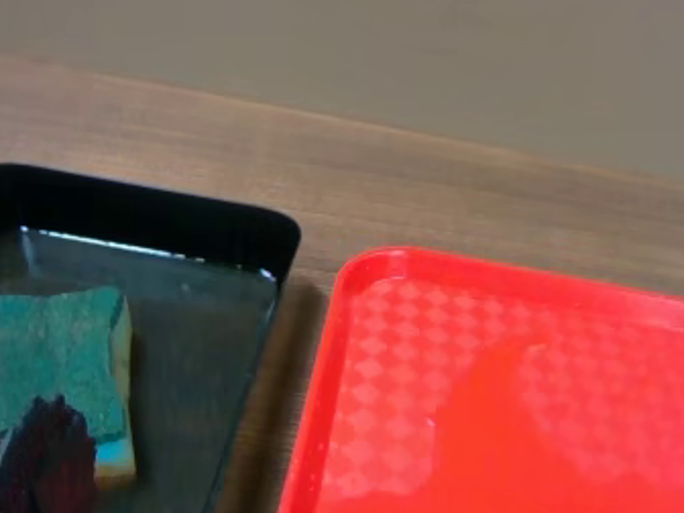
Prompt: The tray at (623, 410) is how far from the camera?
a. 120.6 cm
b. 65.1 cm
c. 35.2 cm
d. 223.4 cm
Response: c

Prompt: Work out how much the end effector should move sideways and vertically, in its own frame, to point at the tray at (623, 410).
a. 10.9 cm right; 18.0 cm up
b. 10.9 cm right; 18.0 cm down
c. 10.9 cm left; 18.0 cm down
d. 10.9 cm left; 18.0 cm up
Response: b

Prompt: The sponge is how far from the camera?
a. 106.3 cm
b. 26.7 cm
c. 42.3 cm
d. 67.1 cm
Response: b

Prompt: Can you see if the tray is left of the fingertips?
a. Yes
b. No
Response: b

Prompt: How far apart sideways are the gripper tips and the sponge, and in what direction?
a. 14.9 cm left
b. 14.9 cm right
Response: a

